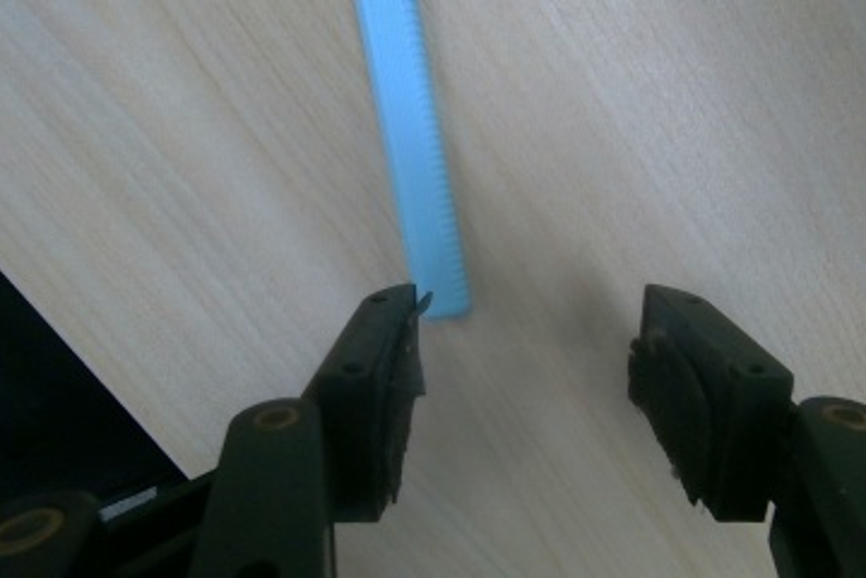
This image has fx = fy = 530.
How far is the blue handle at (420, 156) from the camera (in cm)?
12.1
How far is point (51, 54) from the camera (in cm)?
11.8
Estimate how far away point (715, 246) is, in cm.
12.6
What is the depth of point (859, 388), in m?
0.136
